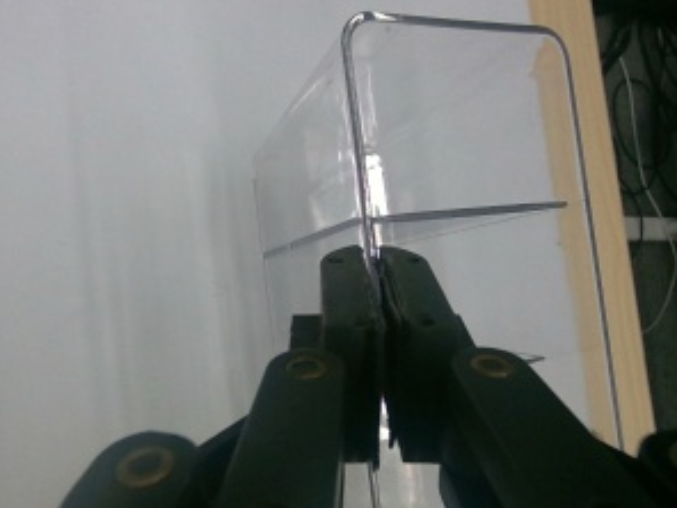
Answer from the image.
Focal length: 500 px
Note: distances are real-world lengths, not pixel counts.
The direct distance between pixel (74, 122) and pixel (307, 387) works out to 173 mm.
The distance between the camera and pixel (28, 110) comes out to 184 mm.
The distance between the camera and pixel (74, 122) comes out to 191 mm.
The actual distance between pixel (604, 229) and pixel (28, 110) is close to 364 mm.
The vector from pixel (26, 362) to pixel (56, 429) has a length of 26 mm.
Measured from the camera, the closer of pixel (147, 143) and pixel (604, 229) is pixel (147, 143).
